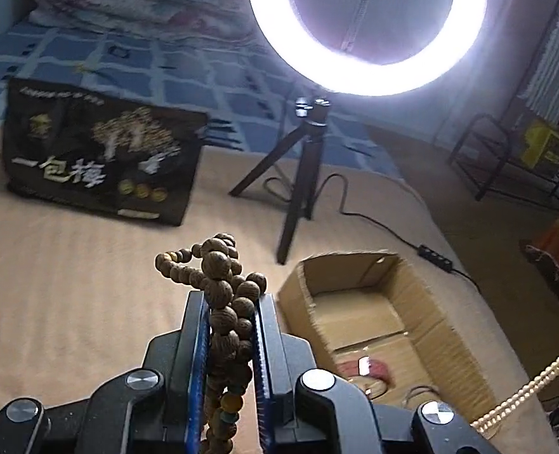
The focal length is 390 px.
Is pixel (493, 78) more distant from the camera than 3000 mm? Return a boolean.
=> False
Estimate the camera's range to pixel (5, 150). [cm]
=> Looks like 35.4 cm.
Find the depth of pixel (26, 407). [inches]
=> Approximately 2.5 in.
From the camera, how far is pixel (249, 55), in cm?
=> 116.1 cm or so.
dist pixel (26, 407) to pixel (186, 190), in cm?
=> About 38.4 cm apart.
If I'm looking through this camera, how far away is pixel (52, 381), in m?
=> I'd say 0.266 m.
